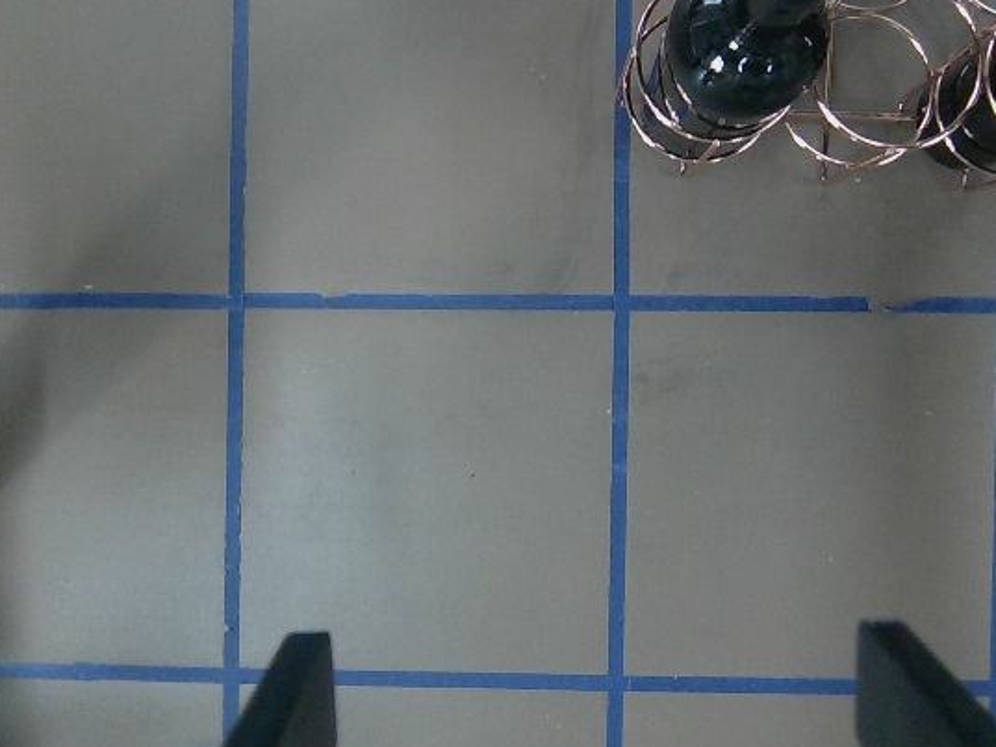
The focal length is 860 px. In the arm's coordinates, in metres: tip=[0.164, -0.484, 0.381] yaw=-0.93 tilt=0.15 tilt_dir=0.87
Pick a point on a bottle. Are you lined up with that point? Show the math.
Bottle: at (740, 50)
Spot straight below the gripper: (568, 450)
Error right in the picture ≈ 0.072 m
Error up in the picture ≈ 0.182 m
Picture right, in the arm's axes = (cos(yaw), sin(yaw)) = (cos(-0.93), sin(-0.93)) = (0.598, -0.802)
Picture up, in the arm's axes = (-sin(yaw), cos(yaw)) = (0.802, 0.598)
Move = error right × picture right + error up × picture up = 0.072 × (0.598, -0.802) + 0.182 × (0.802, 0.598) = (0.189, 0.051) m
Goal = tip + move = (0.164, -0.484) + (0.189, 0.051) = (0.353, -0.433) m
Length of the move = √(0.189² + 0.051²) = 0.196 m
Lined up (within 0.02 m)? 0.196 ≥ 0.02, so no
